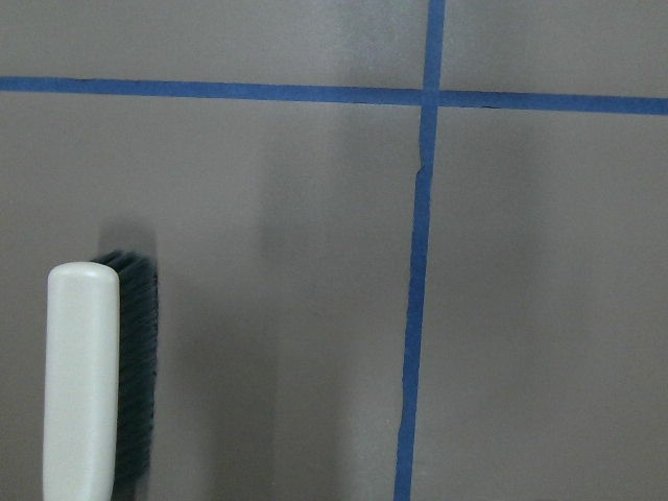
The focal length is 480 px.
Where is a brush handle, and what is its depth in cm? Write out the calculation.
Position in the image: (81, 305)
Edge pixels: (46, 380), (117, 382)
Size in pixels = sqrt((117 - 46)^2 + (382 - 380)^2) = 71 px
Actual size: about 3.8 cm
Depth = focal length * actual size / size in pixels = 480 * 3.8 / 71 = 25.7 cm
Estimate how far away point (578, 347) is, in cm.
29.1
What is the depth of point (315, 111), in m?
0.303
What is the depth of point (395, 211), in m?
0.299
